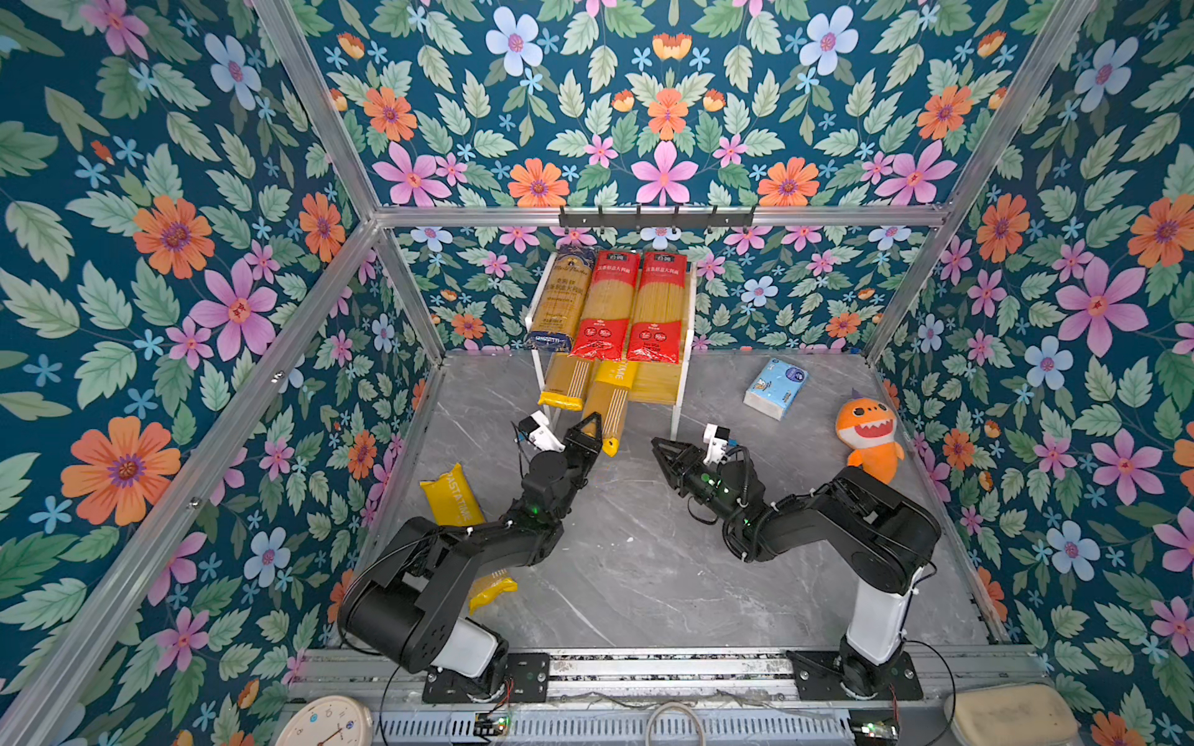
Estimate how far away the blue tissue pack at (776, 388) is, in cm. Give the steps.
Physical span ≈ 10.3 cm
Opposite edges: (757, 376), (795, 399)
Apparent span = sqrt((795 - 757)^2 + (399 - 376)^2) = 44 px
Focal length ≈ 460 px
Depth = focal length * physical span / apparent span = 460 * 10.3 / 44 = 107.7 cm
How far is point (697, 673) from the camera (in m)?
0.769
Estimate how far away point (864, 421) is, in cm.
97.8
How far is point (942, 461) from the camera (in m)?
1.012
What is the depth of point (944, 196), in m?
0.929
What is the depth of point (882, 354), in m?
1.234
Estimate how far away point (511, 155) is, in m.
0.864
